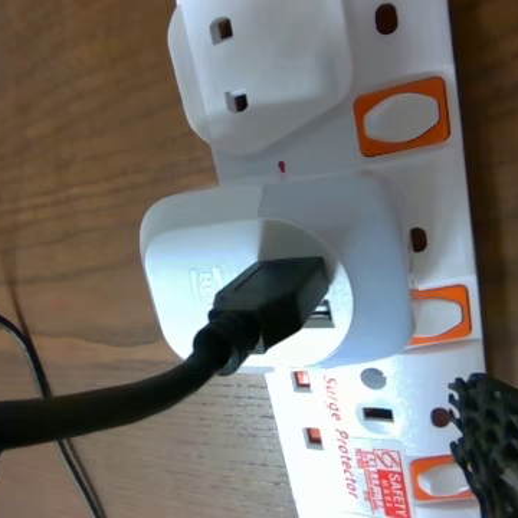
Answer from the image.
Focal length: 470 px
Does the white plug block at pixel column 261, row 55 lie closer than 20 centimeters to the tips of the claw? (yes/no) Answer: yes
